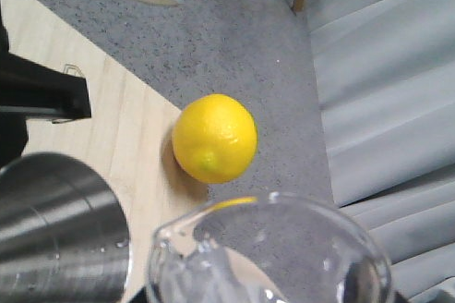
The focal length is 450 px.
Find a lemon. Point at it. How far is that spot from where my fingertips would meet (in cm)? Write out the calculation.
Where the fingertips would meet: at (272, 298), depth ~ 11.7 cm
Lemon: at (214, 130), depth ~ 32.4 cm
Forward = object depth - fingertip depth = 32.4 - 11.7 = 20.7 cm
Right of the fingertips ~ -4.0 cm
Down from the fingertips ~ -6.4 cm
Total distance = sqrt(forward**2 + right**2 + down**2) = sqrt(20.7**2 + (-4.0)**2 + (-6.4)**2) = 22.0 cm
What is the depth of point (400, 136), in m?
0.676
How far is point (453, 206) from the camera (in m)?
0.574
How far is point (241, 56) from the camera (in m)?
0.580
